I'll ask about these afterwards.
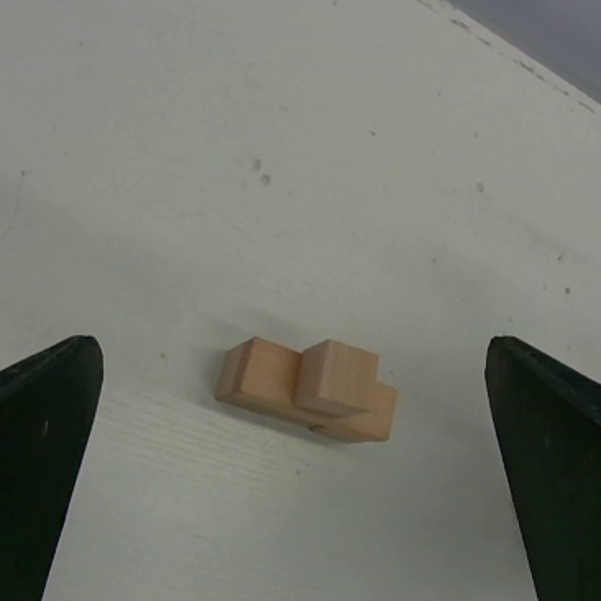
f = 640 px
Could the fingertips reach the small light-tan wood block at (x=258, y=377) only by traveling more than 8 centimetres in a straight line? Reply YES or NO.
YES
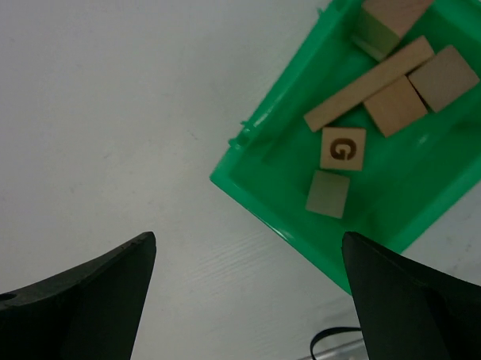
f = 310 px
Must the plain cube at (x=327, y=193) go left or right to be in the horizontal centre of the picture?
left
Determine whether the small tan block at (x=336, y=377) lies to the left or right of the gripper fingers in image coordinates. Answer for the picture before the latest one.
right
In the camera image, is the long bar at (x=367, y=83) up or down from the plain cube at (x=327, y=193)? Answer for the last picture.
up
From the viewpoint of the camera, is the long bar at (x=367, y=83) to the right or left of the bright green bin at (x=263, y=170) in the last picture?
right
